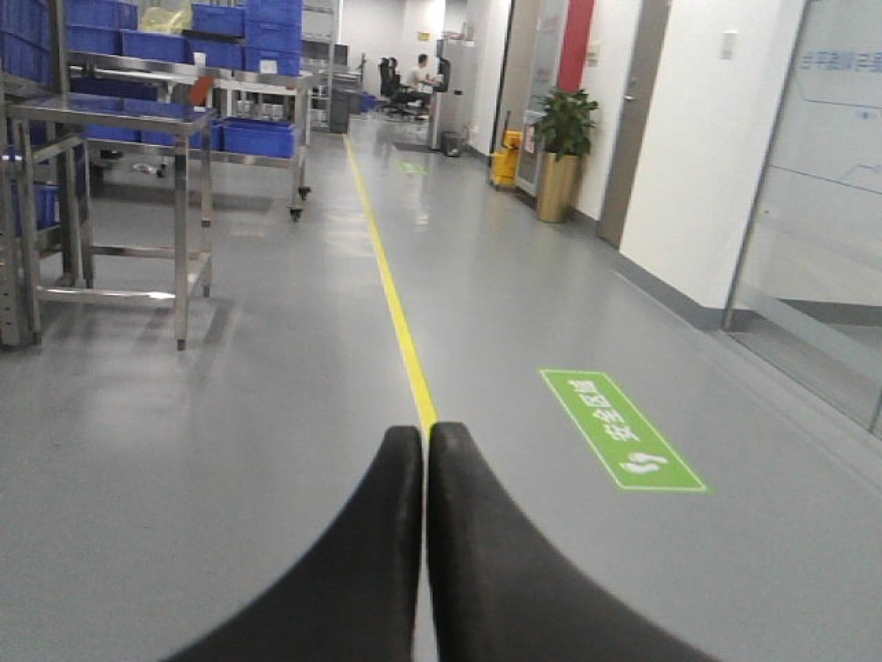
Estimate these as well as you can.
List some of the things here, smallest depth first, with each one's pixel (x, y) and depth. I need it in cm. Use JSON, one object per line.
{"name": "metal table", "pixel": [121, 109], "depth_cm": 227.0}
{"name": "brown door", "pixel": [655, 42], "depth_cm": 428.8}

